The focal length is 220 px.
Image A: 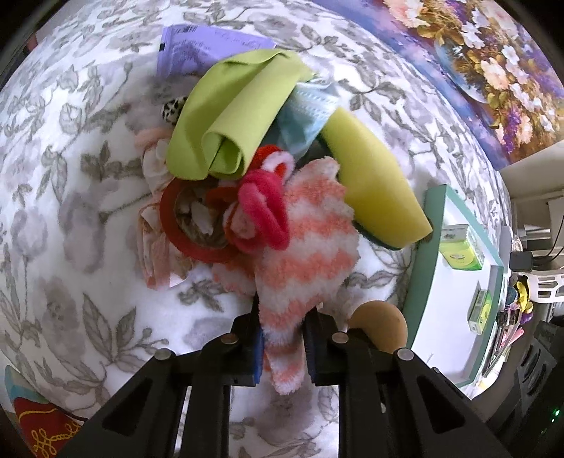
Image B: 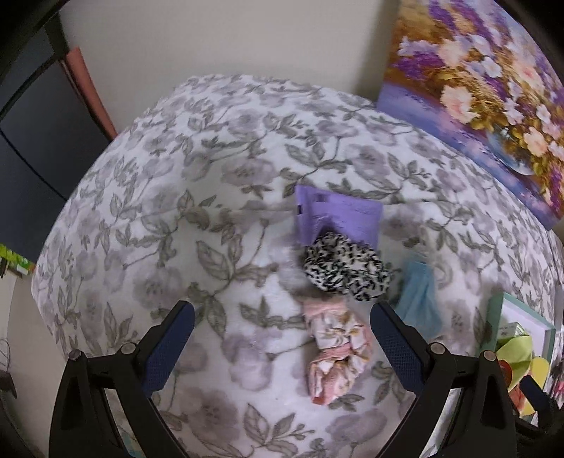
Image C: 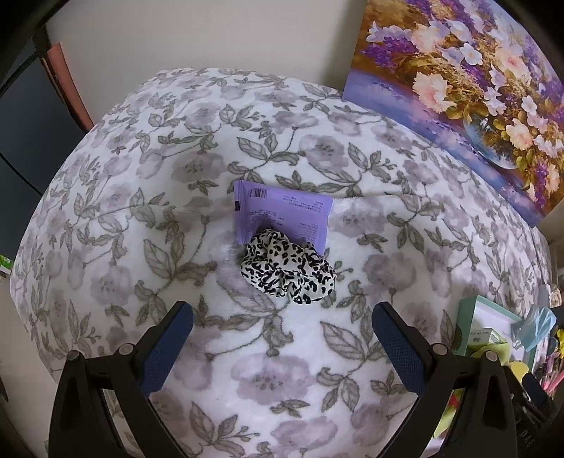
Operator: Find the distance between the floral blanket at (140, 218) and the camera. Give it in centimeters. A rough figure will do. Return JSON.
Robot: {"answer_cm": 22}
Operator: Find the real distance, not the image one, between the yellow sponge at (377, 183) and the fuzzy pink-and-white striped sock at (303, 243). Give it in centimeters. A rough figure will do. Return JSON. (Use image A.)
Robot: {"answer_cm": 6}
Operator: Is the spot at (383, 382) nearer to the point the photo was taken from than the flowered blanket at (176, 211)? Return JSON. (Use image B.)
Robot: {"answer": true}
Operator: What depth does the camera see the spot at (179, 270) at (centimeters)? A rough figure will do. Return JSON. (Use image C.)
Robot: {"answer_cm": 21}
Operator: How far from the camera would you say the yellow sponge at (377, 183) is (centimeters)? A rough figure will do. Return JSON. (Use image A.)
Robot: {"answer_cm": 11}
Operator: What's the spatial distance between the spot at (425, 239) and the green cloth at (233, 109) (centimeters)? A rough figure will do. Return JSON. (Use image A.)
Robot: {"answer_cm": 21}
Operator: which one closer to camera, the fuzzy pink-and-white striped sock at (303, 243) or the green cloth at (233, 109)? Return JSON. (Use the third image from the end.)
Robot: {"answer": "green cloth"}
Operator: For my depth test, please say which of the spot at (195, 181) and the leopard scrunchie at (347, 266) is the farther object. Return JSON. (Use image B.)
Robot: {"answer": "spot at (195, 181)"}
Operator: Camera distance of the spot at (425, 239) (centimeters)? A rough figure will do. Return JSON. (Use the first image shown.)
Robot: {"answer_cm": 19}
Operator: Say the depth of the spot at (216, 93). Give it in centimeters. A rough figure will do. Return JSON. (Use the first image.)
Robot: {"answer_cm": 8}
